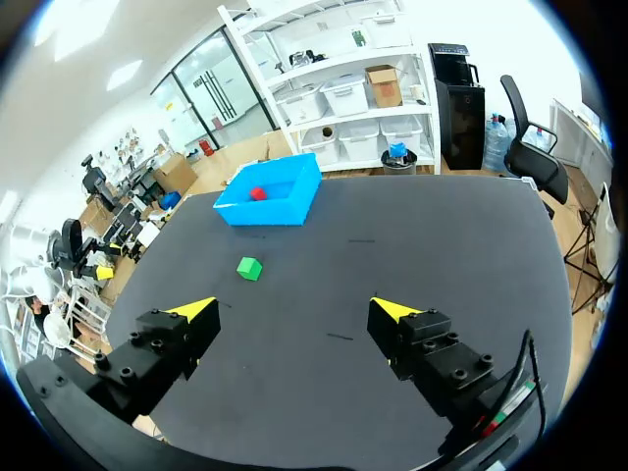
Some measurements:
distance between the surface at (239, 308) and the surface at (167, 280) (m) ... 0.29
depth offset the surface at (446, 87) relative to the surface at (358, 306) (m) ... 0.61
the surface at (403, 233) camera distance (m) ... 0.32
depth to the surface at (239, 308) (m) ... 0.33
